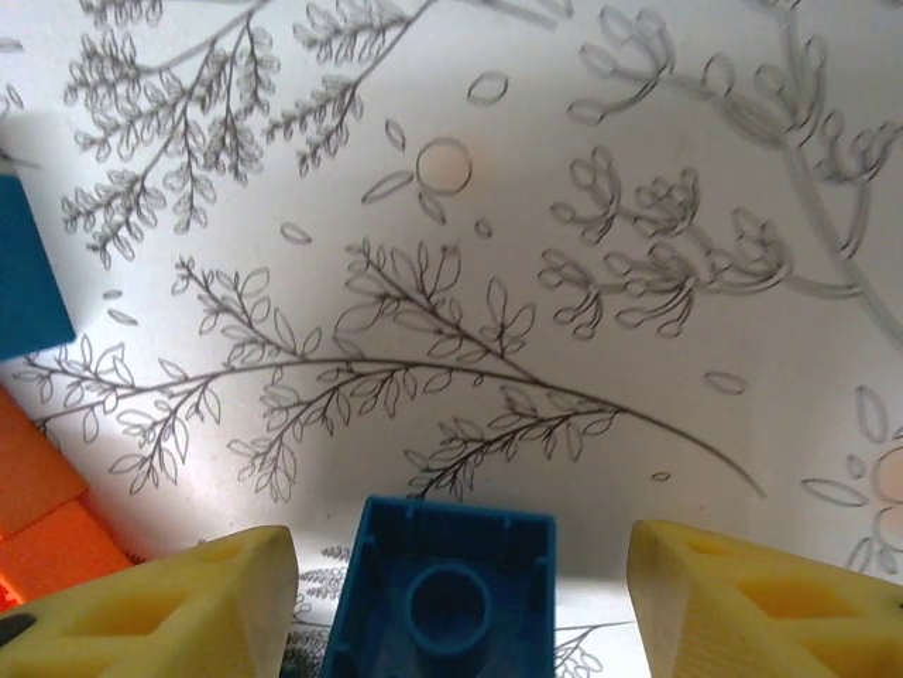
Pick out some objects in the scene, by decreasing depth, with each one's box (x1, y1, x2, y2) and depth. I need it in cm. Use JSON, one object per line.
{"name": "orange toy block", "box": [0, 387, 87, 542], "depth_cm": 10.2}
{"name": "orange toy block", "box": [0, 501, 131, 603], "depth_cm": 9.9}
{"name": "blue toy block", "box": [0, 174, 75, 360], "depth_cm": 9.5}
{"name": "blue toy block", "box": [320, 497, 556, 678], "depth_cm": 8.8}

